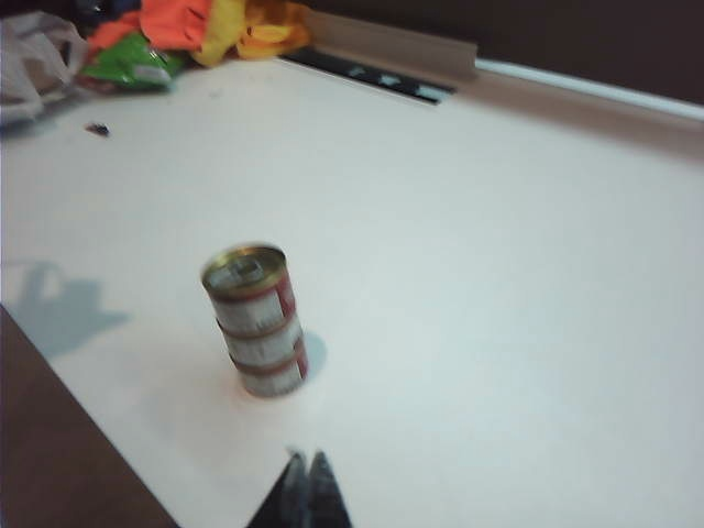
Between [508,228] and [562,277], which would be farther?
[508,228]

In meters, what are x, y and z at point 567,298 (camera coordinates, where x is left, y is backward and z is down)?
(-0.176, -0.423, 0.031)

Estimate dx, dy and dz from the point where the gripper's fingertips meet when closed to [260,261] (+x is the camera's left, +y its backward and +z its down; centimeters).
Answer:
(5.5, -23.0, -3.8)

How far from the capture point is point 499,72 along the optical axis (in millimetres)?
772

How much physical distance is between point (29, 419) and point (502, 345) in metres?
0.365

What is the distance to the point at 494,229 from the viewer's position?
19.60 inches

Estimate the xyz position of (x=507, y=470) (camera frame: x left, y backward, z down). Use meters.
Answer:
(-0.095, -0.320, 0.132)

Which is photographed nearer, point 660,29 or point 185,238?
point 185,238

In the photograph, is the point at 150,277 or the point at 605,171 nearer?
the point at 150,277

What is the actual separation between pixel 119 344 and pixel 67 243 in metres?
0.179

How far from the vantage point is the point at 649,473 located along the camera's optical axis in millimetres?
311

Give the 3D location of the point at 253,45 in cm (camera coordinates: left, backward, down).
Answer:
(18.6, -89.3, -38.5)

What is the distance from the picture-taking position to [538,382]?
0.366 metres

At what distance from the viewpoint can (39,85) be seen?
0.764 metres

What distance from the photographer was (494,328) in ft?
1.332

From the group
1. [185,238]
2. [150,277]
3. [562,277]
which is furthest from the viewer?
[185,238]

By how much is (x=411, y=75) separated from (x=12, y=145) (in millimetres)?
600

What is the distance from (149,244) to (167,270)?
0.051 metres

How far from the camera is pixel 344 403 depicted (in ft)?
1.197

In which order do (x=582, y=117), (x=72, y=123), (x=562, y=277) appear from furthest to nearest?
(x=72, y=123)
(x=582, y=117)
(x=562, y=277)

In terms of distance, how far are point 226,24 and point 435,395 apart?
0.769m

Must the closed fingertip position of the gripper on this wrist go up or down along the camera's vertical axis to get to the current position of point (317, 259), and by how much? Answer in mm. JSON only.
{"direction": "up", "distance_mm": 40}

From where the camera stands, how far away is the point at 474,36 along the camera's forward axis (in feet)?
2.444

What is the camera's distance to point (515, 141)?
0.620 metres

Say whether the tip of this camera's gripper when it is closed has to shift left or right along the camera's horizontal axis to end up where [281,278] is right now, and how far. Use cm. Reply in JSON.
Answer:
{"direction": "left", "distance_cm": 4.0}

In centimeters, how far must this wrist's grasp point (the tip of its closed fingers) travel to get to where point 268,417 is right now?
28.1

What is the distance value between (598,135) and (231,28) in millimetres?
630
